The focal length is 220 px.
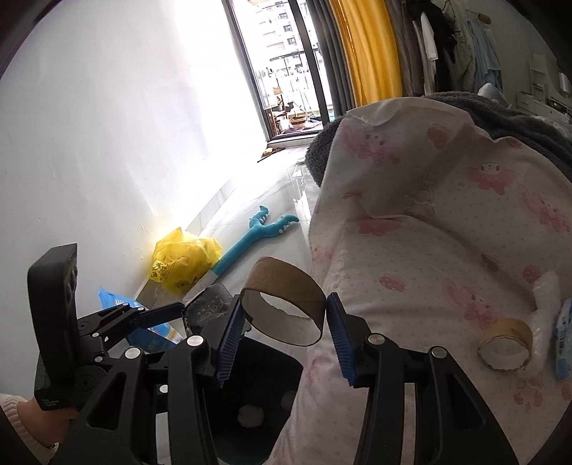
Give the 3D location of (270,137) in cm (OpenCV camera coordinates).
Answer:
(-16.1, -108.4, 212.6)

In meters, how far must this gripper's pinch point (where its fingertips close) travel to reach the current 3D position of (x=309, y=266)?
0.71

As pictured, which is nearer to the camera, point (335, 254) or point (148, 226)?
point (335, 254)

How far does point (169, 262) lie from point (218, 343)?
901 mm

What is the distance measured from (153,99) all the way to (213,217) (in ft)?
2.64

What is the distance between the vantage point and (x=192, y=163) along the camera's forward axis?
1139 mm

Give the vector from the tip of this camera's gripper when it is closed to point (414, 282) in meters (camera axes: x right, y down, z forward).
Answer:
(0.126, 0.004, 0.058)

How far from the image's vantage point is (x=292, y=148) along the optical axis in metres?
1.94

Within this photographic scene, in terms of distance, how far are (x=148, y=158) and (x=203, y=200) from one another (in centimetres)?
45.5

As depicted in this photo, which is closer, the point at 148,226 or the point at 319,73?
the point at 148,226

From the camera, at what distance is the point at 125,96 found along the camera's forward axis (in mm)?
635

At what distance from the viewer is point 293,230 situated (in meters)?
1.02

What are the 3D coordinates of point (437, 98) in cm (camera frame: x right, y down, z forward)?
(19.7, -18.6, 18.8)

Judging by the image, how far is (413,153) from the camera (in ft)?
0.67

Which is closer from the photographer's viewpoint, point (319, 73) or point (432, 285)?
point (432, 285)

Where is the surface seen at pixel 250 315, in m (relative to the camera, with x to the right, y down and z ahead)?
(-0.019, 0.041, 0.115)

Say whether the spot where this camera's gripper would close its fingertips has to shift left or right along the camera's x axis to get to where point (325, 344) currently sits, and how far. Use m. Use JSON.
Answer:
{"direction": "right", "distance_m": 0.037}

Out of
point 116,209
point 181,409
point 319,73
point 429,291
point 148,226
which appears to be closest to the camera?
point 181,409

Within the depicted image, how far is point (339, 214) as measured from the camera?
29.3cm

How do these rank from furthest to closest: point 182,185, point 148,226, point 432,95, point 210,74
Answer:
1. point 210,74
2. point 182,185
3. point 148,226
4. point 432,95

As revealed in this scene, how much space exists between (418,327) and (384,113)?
22.9 centimetres

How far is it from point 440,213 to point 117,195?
1.03 metres

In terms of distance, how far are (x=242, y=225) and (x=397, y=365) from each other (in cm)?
114.3

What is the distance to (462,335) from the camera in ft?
0.42

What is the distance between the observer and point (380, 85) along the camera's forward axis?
4.139 ft

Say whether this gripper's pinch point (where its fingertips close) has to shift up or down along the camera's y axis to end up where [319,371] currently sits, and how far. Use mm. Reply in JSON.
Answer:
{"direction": "down", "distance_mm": 81}

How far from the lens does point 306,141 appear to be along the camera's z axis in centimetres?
194.5
